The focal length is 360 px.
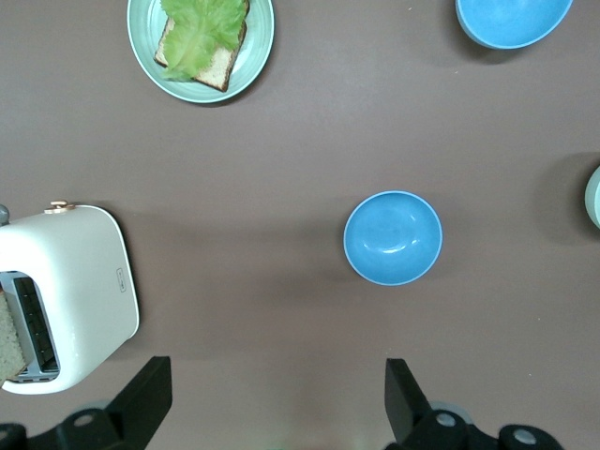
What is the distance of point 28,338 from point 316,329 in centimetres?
39.5

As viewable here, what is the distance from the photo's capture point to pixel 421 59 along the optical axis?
48.9 cm

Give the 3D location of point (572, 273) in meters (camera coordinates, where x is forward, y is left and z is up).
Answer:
(0.540, -0.404, -0.066)

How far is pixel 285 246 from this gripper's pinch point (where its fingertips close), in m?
0.400

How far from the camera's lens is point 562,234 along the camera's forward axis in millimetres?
528

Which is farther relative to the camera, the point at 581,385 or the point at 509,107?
the point at 581,385

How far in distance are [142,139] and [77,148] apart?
0.107 meters

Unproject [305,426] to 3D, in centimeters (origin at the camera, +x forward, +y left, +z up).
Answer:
(63.5, -0.4, -34.6)

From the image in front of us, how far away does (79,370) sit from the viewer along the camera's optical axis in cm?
46.6

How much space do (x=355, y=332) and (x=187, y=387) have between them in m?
0.314

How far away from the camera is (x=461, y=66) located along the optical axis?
487 mm

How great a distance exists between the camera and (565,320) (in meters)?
0.557

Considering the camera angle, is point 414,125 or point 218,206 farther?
point 218,206

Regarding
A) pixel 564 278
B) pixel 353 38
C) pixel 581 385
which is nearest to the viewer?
pixel 353 38

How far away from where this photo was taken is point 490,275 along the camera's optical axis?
549 millimetres

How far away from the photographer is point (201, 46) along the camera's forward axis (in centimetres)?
47.6

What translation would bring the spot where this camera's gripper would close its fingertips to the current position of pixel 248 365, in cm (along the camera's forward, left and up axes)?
(45.1, 8.1, -16.9)

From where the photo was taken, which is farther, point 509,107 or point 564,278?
point 564,278

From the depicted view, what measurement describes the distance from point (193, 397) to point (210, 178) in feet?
1.279

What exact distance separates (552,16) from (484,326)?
432mm

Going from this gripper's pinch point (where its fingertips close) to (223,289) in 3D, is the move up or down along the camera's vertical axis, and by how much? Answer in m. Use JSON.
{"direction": "down", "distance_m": 0.035}

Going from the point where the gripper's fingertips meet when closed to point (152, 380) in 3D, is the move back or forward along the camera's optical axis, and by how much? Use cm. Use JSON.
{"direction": "back", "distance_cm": 3.3}

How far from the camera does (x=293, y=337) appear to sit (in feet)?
1.959

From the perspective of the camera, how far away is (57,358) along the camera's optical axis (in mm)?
456

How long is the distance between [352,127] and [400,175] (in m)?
0.098

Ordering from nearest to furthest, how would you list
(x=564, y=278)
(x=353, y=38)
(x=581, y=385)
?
(x=353, y=38) → (x=564, y=278) → (x=581, y=385)

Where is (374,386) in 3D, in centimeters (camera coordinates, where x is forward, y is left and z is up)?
(60.7, -12.0, -26.5)
